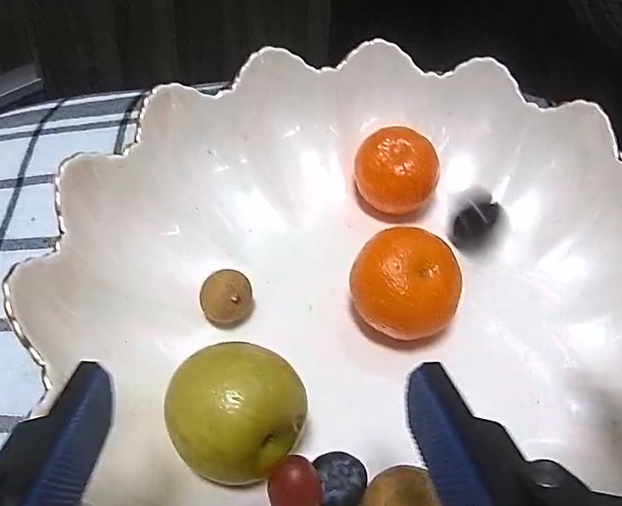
Query: If I'm looking through this camera, how far away is the spot at pixel 564,31 in centimeters? Number only.
Result: 44.1
Query: camera to the yellow-green fruit at 235,413 distance pls
Give it in centimeters. Number only.
Result: 15.1
Query: Where along the depth axis is the plate at 589,380, counting from the camera in centimeters? Number only.
Result: 20.3
Query: In terms of depth, which comes first from the camera: the longan at 226,296 or the plum at 474,215?
Result: longan
Query: Please compute the straight-line distance between the yellow-green fruit at 235,413 and the plum at 474,215. Give it in centimeters. Number only.
Result: 16.9
Query: For this image, is the white bowl at 589,320 less than 12 centimeters away from the camera? Answer yes or no.
Result: no
Query: how far away is the spot at pixel 483,287 from the camera in this shot
Give it in centimeters. Number only.
Result: 24.4
Query: What's the distance between the plate at 589,380 and the longan at 226,296 in centimeters? Number only.
Result: 16.3
